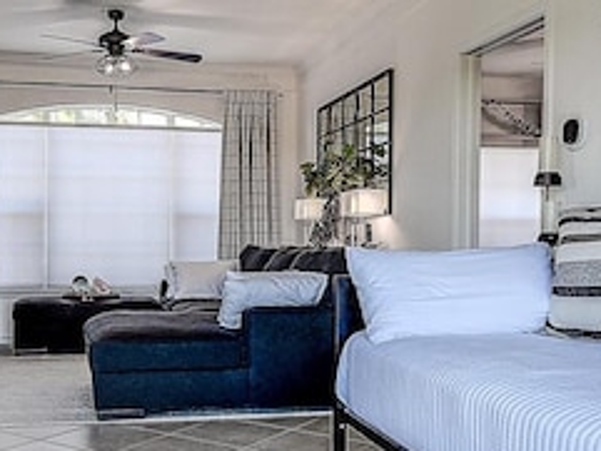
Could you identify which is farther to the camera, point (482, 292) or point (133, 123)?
point (133, 123)

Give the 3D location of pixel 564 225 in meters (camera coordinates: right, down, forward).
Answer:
(0.92, 0.00, 2.75)

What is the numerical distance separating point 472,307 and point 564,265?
1.13 feet

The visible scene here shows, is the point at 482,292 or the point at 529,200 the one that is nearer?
the point at 482,292

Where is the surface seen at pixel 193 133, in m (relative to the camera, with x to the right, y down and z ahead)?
(-1.15, -0.96, 7.84)

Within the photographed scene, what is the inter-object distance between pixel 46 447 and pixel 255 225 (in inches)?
180

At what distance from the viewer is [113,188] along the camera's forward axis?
757 centimetres

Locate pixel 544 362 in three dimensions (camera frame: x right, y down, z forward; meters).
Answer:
(0.59, 0.34, 1.87)

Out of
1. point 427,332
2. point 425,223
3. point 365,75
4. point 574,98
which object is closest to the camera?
point 427,332

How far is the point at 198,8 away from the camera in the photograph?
573 centimetres

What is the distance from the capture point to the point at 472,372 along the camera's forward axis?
1.80m

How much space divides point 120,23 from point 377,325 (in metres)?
4.39

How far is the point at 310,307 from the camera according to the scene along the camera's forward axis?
4.18 metres

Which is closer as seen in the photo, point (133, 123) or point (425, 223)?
point (425, 223)

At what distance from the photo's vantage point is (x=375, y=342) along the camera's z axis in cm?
237

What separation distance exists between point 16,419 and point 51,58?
433cm

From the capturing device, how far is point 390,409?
2.13 meters

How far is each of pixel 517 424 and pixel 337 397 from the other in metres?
1.08

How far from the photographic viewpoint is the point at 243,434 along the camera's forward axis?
3660 millimetres

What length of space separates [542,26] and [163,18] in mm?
3186

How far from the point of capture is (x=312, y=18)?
6096 millimetres

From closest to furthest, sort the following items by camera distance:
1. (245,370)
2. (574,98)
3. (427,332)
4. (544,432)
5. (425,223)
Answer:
(544,432) → (427,332) → (574,98) → (245,370) → (425,223)

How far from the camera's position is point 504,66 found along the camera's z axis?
7.35 metres
